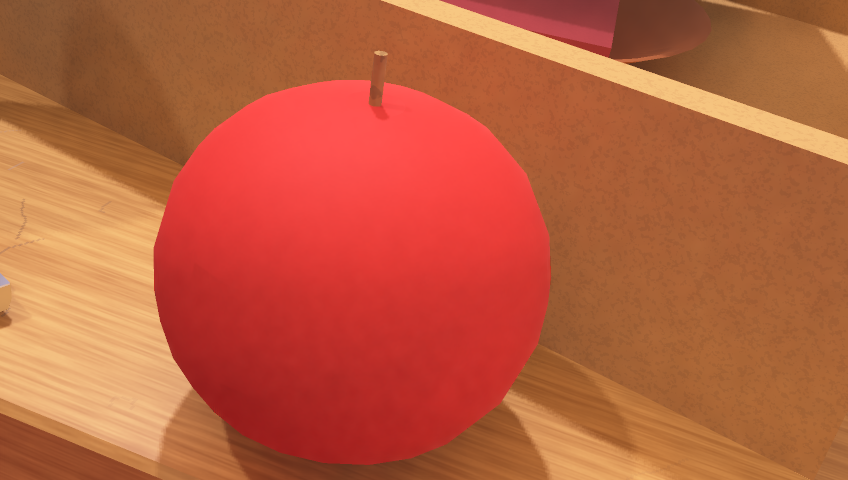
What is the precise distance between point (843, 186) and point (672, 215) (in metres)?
0.037

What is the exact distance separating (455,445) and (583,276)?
0.177 ft

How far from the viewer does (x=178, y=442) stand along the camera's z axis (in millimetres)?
201

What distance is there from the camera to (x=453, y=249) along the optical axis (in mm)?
163

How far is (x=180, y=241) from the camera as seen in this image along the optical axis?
171 millimetres

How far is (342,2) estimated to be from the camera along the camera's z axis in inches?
9.60

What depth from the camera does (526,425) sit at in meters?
0.221

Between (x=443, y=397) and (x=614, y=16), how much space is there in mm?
270

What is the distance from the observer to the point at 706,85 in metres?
0.431

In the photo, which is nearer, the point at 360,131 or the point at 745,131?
the point at 360,131

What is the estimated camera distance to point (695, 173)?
20.6cm

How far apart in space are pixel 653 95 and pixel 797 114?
240mm

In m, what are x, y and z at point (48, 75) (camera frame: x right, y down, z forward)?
(-0.131, -0.057, 0.328)

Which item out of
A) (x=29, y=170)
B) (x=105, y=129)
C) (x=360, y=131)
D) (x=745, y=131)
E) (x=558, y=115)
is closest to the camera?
(x=360, y=131)

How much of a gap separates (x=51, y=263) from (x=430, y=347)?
133 mm

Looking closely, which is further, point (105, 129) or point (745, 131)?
point (105, 129)

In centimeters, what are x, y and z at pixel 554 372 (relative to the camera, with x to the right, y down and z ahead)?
(3.3, 3.4, 23.9)

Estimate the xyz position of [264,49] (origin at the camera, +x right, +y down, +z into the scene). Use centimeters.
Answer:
(-4.5, -5.4, 26.5)

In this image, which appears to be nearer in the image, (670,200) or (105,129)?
(670,200)

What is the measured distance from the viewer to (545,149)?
0.226m

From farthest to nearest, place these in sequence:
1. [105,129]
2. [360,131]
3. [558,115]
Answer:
[105,129] → [558,115] → [360,131]

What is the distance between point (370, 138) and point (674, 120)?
7.4cm

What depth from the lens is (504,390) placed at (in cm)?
18.5
